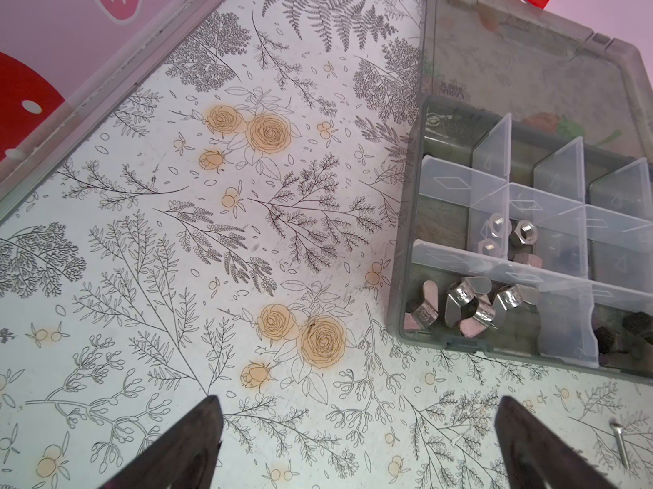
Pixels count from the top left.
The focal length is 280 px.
Input: Cutting away the image from the top down, is the thin silver screw at 617,429 gone before the hex nut at 526,231?
Options: no | yes
Output: no
Input: If you cropped rows off the top of the photo one at a time, which of the hex nut at 526,231 or the thin silver screw at 617,429 would disappear first?
Options: the thin silver screw | the hex nut
Output: the hex nut
